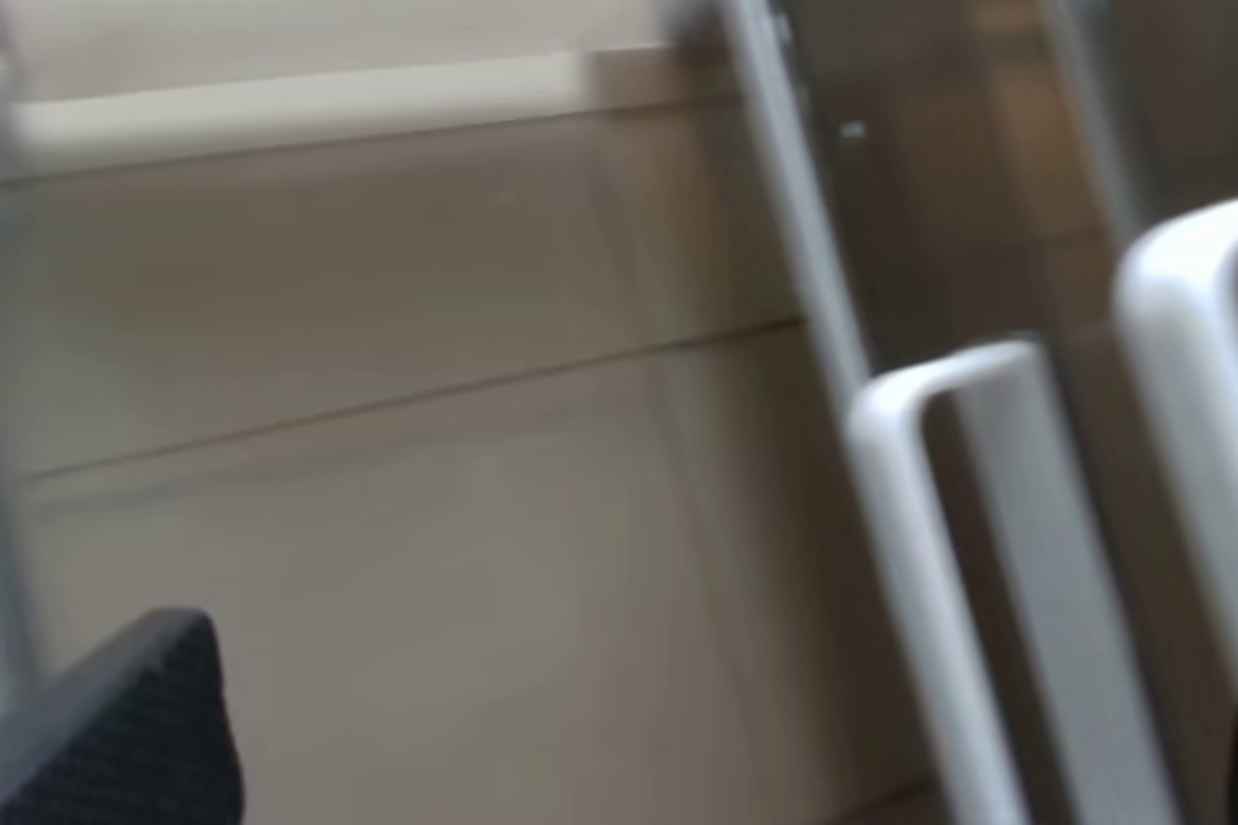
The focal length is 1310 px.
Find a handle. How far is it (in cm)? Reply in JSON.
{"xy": [1058, 572], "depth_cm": 22.2}
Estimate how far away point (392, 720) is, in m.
0.311
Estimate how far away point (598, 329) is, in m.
0.342
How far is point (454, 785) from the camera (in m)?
0.314
